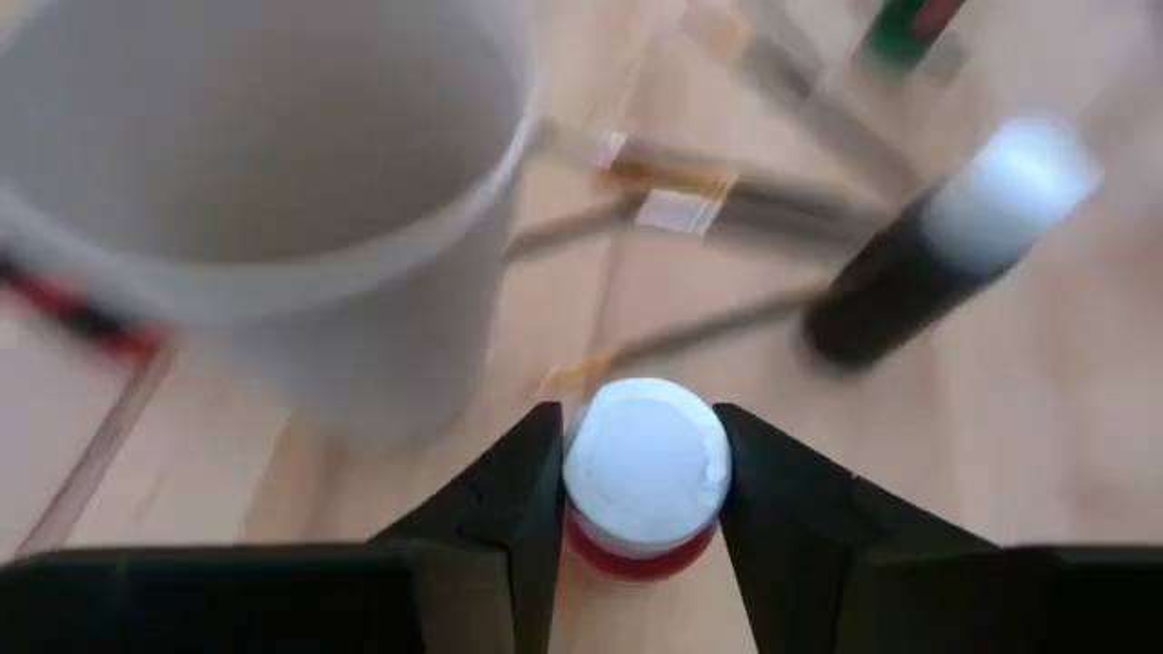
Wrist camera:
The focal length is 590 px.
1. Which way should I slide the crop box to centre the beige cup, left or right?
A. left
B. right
A
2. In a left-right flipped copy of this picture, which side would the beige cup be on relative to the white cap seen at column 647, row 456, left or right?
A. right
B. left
A
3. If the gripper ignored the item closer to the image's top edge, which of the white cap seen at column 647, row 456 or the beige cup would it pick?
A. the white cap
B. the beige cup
A
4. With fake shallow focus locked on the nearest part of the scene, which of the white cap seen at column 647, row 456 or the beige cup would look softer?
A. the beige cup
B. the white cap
A
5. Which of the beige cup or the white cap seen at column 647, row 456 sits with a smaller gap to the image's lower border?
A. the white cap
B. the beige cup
A
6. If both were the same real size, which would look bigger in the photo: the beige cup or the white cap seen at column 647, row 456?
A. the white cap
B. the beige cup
A
